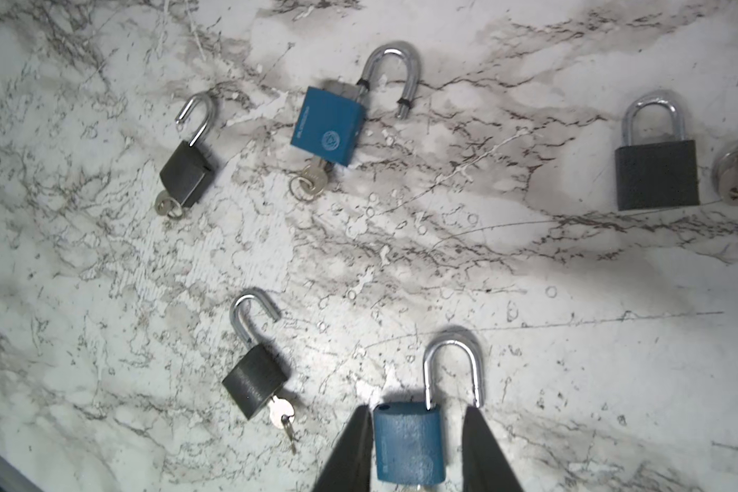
Input: Does nudging the black padlock located at (654, 169) on its right side, as the camera sees it, move it farther or closer, relative to the blue padlock located at (331, 118)?
Output: closer
Input: If a robot asked for the rightmost of the black padlock located at (654, 169) and the blue padlock located at (331, 118) picked the black padlock located at (654, 169), did it make a mistake?
Output: no
